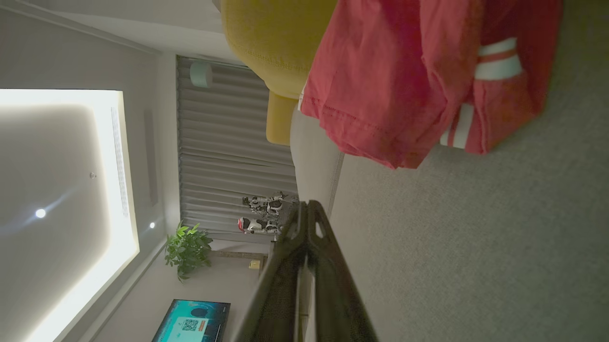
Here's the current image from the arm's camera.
Estimate the camera's range to the point at [217, 203]. Use m. -> 4.20
What's the distance from my viewpoint to the point at [100, 251]? Use m. -> 2.69
What distance separates the point at [162, 47] from the camera? Use m. -> 2.85
Say the depth of the point at [422, 134]. Use m. -> 0.15
Estimate the camera's range to the point at [191, 89]. Use m. -> 3.54
How far back from the lens is the point at [180, 189]? Use m. -> 4.02
